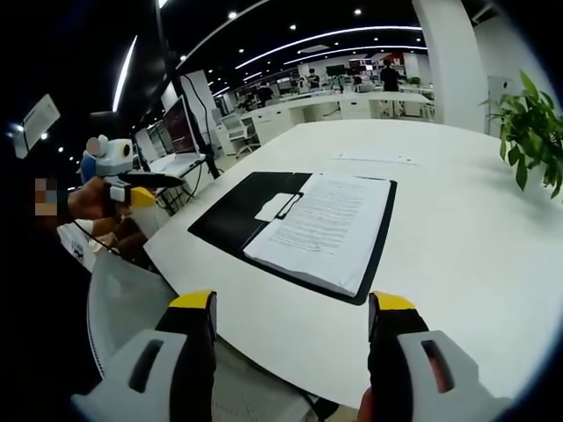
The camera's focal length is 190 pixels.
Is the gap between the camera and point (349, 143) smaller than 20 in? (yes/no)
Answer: no
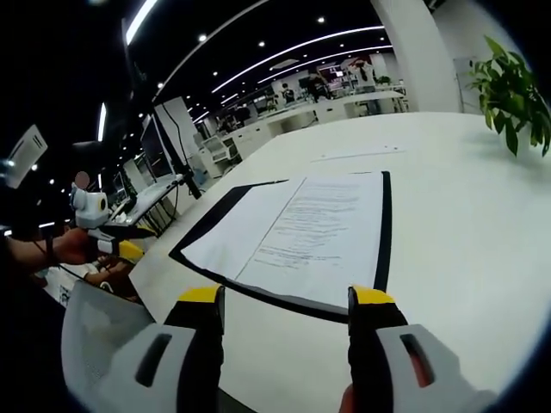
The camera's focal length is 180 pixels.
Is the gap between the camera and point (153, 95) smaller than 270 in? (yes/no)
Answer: yes
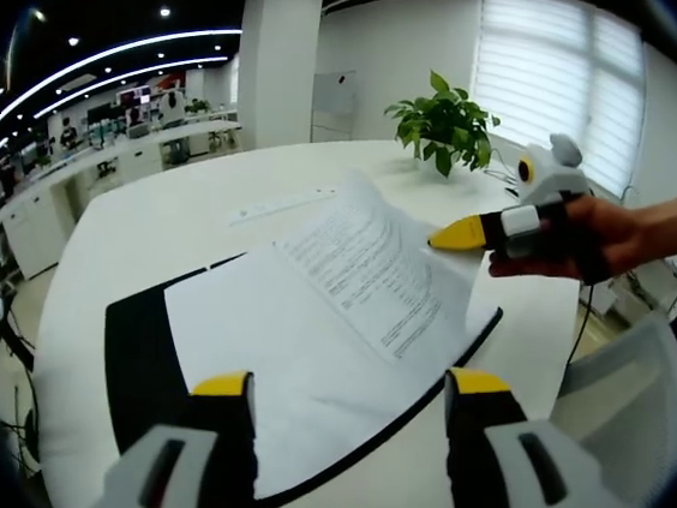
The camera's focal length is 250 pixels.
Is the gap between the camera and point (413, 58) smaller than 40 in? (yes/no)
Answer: no
